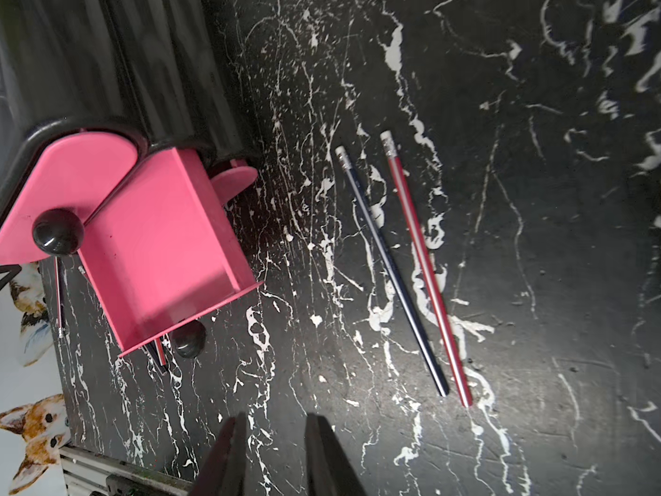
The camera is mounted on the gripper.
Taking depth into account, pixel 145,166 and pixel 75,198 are 63 mm apart.
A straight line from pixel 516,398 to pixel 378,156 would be 178 mm long.
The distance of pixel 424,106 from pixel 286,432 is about 295 mm.
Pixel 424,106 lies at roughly 235 mm from the camera.
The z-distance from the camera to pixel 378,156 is 251 mm.
